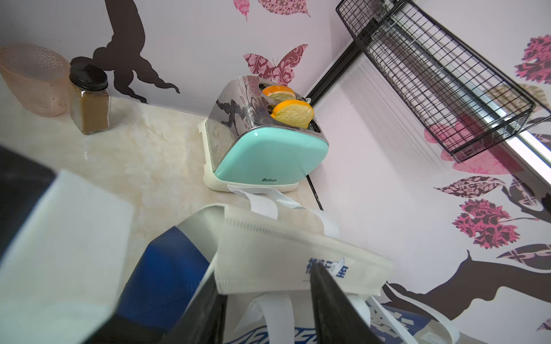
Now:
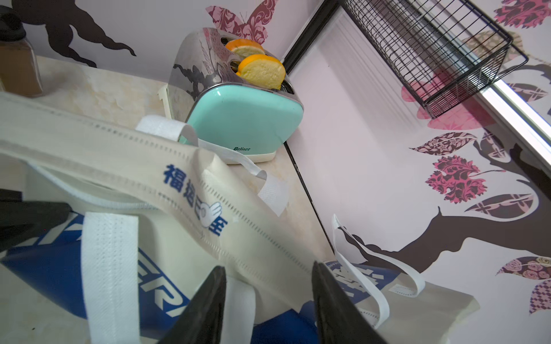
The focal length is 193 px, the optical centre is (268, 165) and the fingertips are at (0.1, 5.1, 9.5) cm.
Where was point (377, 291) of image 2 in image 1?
[411, 337]
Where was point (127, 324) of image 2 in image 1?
out of view
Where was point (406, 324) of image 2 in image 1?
out of view
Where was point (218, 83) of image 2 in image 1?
[257, 125]
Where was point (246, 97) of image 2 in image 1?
[279, 137]
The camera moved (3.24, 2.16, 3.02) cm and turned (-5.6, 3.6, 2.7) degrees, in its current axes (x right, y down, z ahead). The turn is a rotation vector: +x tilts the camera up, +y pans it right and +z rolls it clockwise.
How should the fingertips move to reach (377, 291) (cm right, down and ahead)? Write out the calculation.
In image 1: (411, 337)
Lens distortion: small
Corrected for the turn = (411, 337) rotated by (5.6, -3.6, -2.7) degrees = (390, 294)
Disparity in x = 390 - 377 = 13 px
Pixels from centre = 390 - 268 = 122 px
Depth = (focal length · move right - pixels from centre · move ahead) / disparity = (193 · 3.24 - 122 · 3.02) / 13 = (625.32 - 368.44) / 13 = 256.88 / 13 = 19.8 cm
Right of the camera ≈ 11.2 cm
Down from the camera ≈ 12.1 cm
Offset = (right, down, depth) - fingertips = (11.2, 12.1, 19.8) - (0.1, 5.1, 9.5) = (11.1, 7.0, 10.3) cm
Would closing now pinch that exact spot? no
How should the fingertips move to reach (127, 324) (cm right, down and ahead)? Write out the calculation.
In image 1: out of view, so can't triangulate
Estimated depth ≈ 10.5 cm
Right of the camera ≈ -7.7 cm
Down from the camera ≈ 8.1 cm
Offset = (right, down, depth) - fingertips = (-7.7, 8.1, 10.5) - (0.1, 5.1, 9.5) = (-7.8, 3.0, 1.0) cm
Would closing now pinch that exact spot? no
